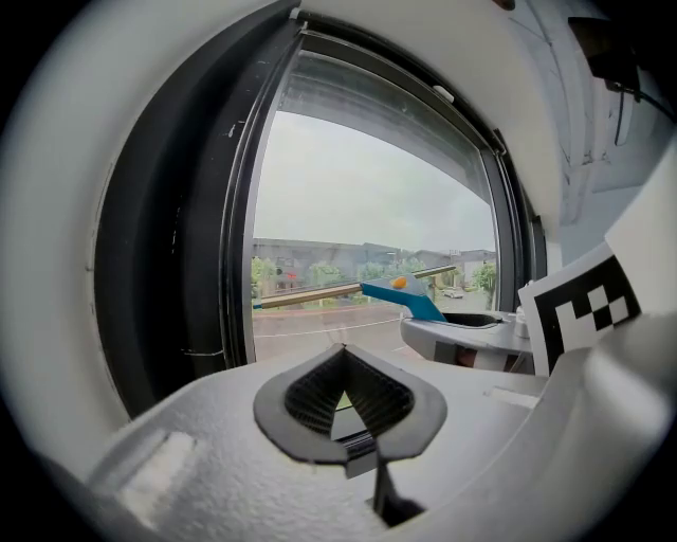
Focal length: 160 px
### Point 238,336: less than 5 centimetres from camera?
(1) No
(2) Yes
(1)

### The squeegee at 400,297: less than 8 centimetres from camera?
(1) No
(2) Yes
(1)

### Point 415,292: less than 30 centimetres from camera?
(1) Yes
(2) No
(1)

